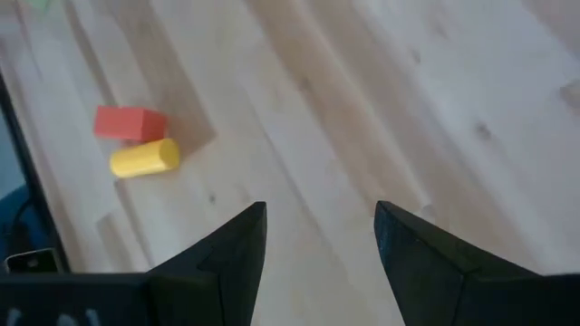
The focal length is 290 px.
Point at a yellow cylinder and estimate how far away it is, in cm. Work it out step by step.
Position in the image: (148, 158)
Edges: (110, 168), (178, 151)
Span in pixels = √((178 - 110)² + (168 - 151)²) = 70 px
Real span ≈ 6.8 cm
Depth = focal length · real span / span in pixels = 290 · 6.8 / 70 = 28.2 cm
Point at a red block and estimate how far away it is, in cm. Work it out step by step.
Position in the image: (128, 122)
Edges: (95, 119), (165, 126)
Span in pixels = √((165 - 95)² + (126 - 119)²) = 70 px
Real span ≈ 6.9 cm
Depth = focal length · real span / span in pixels = 290 · 6.9 / 70 = 28.6 cm
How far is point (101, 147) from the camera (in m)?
0.327
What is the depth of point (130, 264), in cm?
30.4
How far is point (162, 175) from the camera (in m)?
0.299
